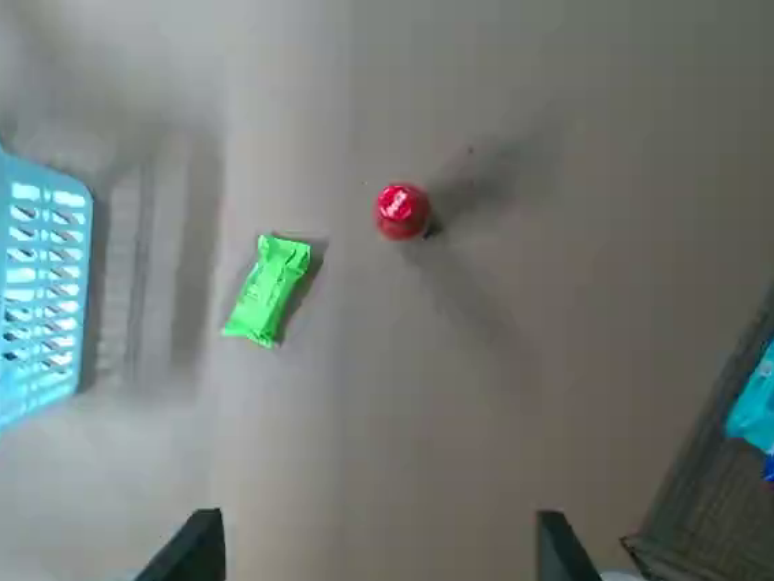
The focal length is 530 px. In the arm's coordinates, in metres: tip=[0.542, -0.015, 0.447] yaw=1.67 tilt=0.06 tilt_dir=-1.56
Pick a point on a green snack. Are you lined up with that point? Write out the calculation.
Green snack: at (284, 259)
Going straight down, the gripper lands at: (429, 335)
Error right in the image ~ -0.152 m
Error up in the image ~ 0.086 m
Image right, in the arm's axes = (cos(yaw), sin(yaw)) = (cos(1.67), sin(1.67)) = (-0.099, 0.995)
Image up, in the arm's axes = (-sin(yaw), cos(yaw)) = (-0.995, -0.099)
Move = error right * image right + error up * image up = -0.152 * (-0.099, 0.995) + 0.086 * (-0.995, -0.099) = (-0.071, -0.160) m
Goal = tip + move = (0.542, -0.015) + (-0.071, -0.160) = (0.471, -0.175) m
Distance to move = sqrt((-0.071)**2 + (-0.160)**2) = 0.175 m
Lined up (within 0.02 m)? 0.175 >= 0.02, so no
